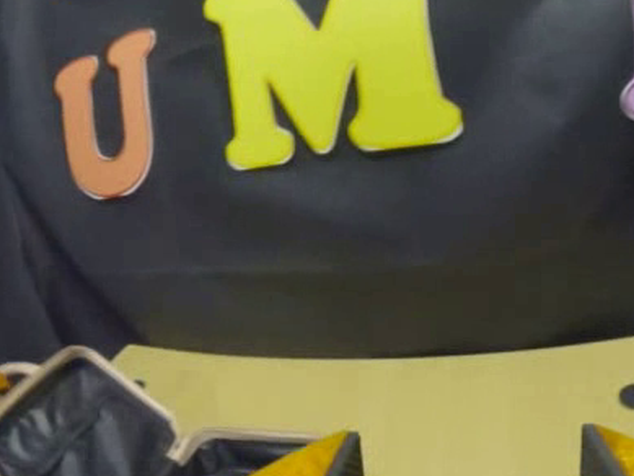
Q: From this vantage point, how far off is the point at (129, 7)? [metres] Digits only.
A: 0.752
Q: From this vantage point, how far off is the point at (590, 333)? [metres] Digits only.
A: 0.724
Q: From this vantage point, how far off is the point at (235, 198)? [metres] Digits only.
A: 0.811
